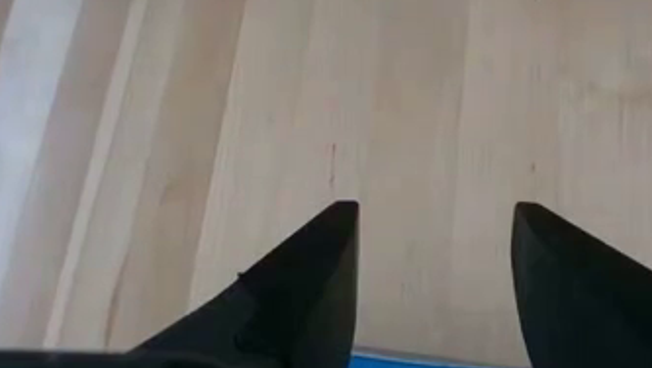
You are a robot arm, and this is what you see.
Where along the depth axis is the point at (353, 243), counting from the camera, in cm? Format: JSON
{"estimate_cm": 9.6}
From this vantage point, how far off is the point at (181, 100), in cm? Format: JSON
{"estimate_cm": 39.6}
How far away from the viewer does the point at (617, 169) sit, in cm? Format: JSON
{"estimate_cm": 27.3}
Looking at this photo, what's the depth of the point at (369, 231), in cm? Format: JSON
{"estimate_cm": 31.8}
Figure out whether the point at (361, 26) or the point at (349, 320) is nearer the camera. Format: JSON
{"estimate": "point at (349, 320)"}
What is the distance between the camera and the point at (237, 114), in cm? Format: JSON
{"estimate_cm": 37.4}
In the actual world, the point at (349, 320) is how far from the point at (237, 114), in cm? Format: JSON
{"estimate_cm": 28.9}
